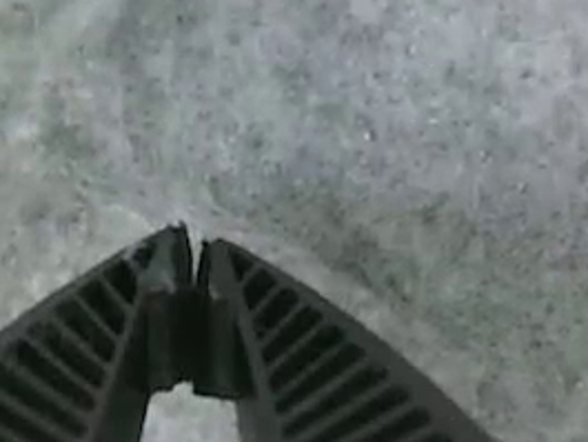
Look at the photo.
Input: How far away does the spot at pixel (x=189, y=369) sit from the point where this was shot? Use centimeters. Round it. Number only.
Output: 12
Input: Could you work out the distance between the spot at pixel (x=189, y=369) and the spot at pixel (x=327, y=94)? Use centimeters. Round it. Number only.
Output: 4
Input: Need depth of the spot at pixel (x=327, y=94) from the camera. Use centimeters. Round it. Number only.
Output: 14
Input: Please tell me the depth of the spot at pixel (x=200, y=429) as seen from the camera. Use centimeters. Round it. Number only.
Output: 14
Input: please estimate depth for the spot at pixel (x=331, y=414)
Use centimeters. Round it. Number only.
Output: 10
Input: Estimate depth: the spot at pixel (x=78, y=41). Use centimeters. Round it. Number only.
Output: 14
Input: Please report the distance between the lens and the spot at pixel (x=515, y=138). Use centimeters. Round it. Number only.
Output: 14
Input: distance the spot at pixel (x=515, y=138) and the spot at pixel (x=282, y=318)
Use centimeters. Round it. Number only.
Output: 5
